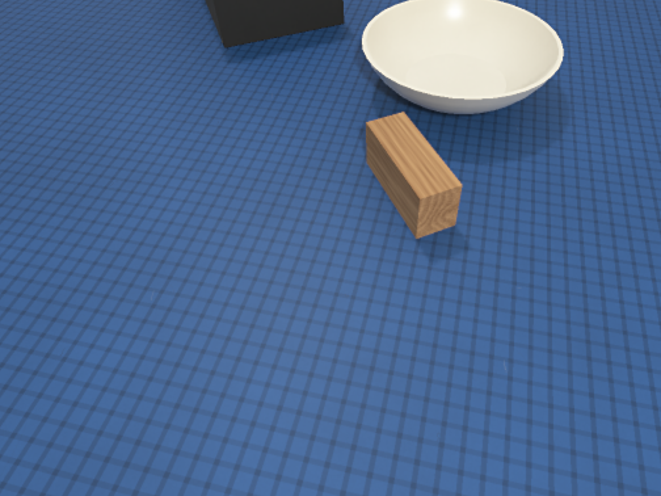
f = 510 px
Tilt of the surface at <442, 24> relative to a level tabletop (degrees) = 50 degrees
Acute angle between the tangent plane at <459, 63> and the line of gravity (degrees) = 90 degrees
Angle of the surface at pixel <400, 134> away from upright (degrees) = 90 degrees
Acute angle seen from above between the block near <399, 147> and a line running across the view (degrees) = 69 degrees
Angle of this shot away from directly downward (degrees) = 39 degrees
